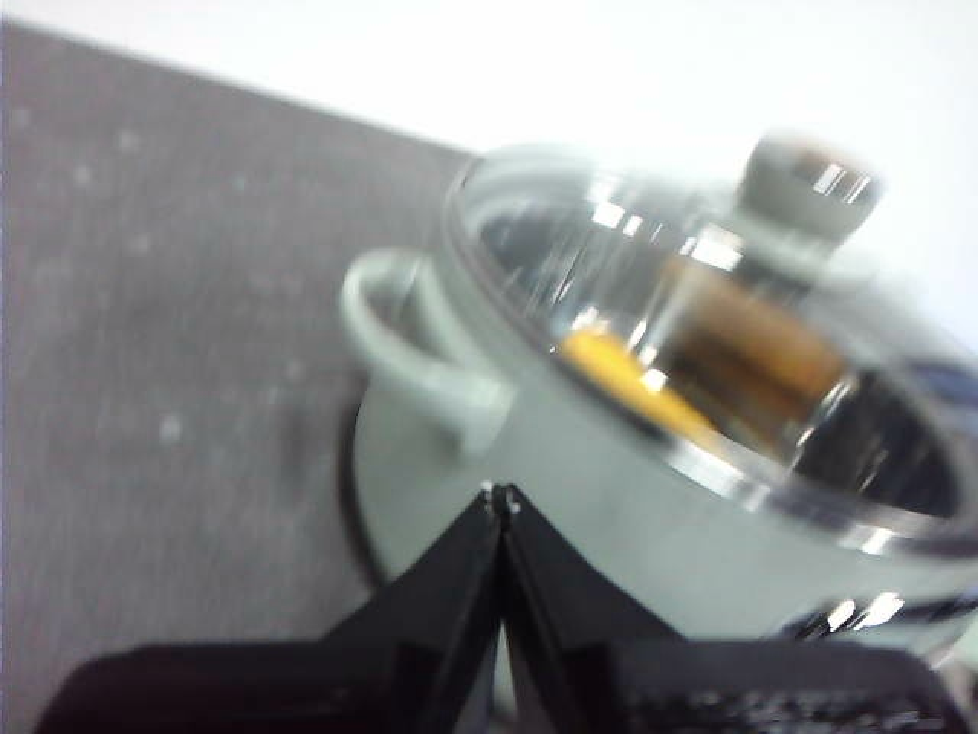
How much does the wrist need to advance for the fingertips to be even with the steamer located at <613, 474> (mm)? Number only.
49

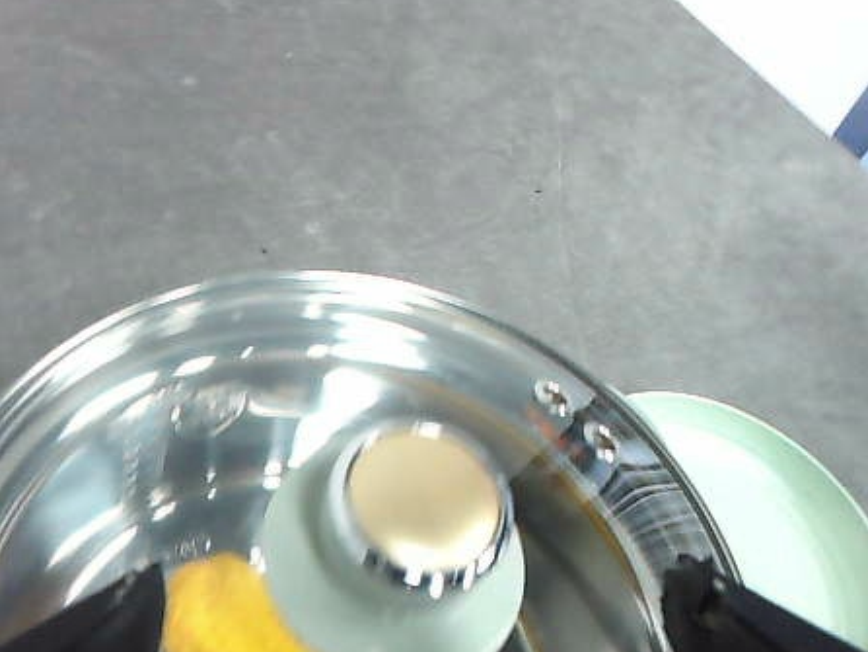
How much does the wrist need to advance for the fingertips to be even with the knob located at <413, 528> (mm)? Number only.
68

